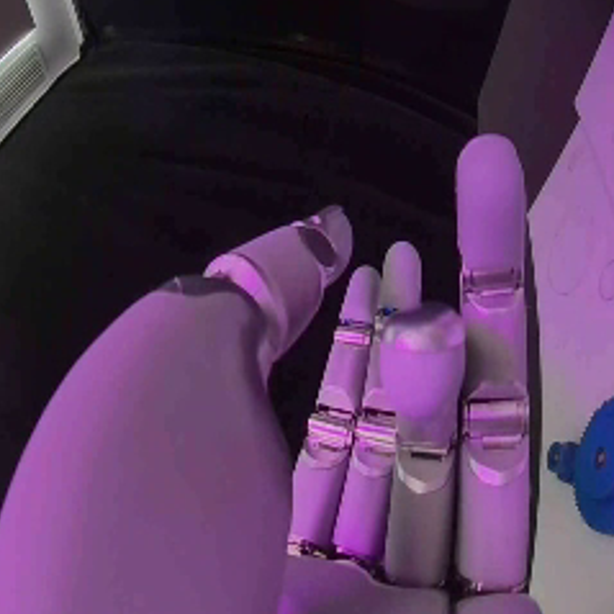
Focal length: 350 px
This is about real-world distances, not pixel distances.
measured distance point (x=19, y=68) to point (x=538, y=584):
71.3 inches
distance camera to point (x=538, y=584):
7.4 inches
point (x=196, y=8) observed depth:
43.3 inches
d(point (x=317, y=19), point (x=196, y=8)):
17.8 inches
